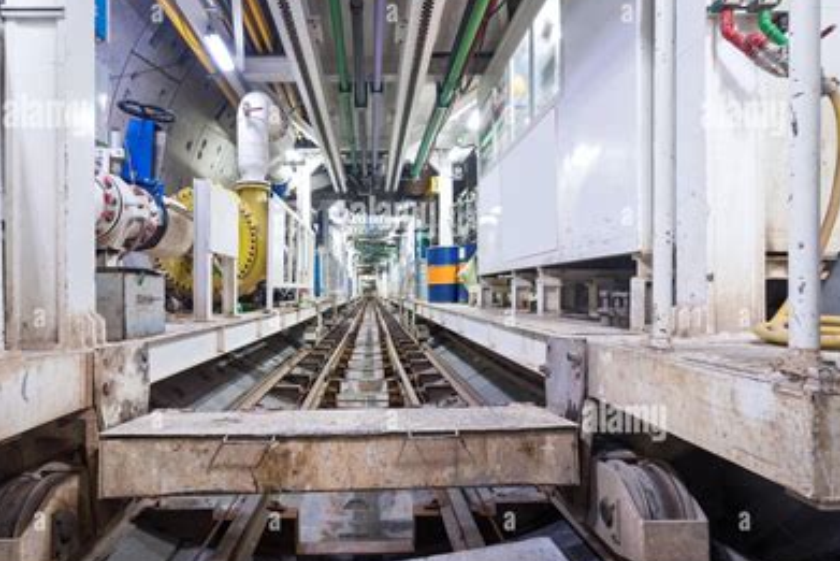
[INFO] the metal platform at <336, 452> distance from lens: 1.96 meters.
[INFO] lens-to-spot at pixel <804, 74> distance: 1.49 meters.
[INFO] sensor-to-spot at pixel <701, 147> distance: 2.37 meters.
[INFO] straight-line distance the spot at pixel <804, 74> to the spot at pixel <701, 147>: 0.91 meters.
